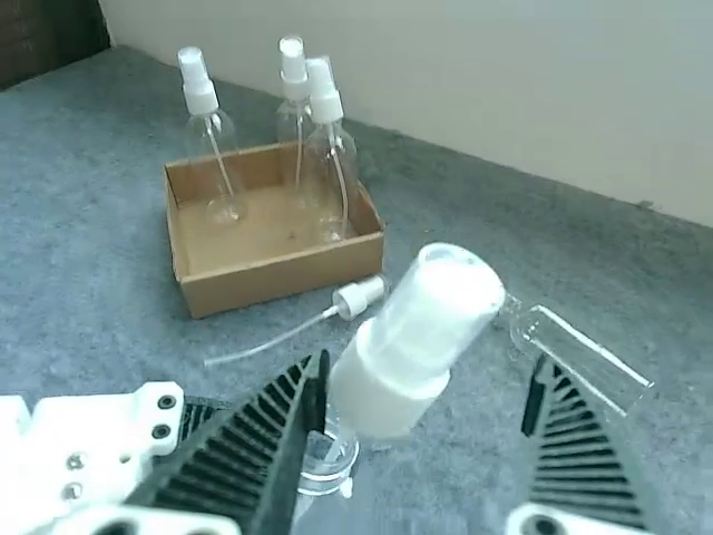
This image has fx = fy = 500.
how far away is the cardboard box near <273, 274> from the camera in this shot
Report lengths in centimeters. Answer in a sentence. From the lens, the cardboard box near <273, 274> is about 36.8 centimeters away.
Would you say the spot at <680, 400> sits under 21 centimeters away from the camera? no
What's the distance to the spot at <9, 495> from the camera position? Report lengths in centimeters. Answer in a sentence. Seen from the camera, the spot at <9, 495> lies at a depth of 12.5 centimeters.
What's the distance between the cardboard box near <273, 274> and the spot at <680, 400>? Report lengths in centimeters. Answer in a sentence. Measured point to point, the cardboard box near <273, 274> and the spot at <680, 400> are 29.1 centimeters apart.
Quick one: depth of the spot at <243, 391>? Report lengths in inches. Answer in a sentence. The spot at <243, 391> has a depth from the camera of 13.2 inches.
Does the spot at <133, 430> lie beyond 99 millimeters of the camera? yes
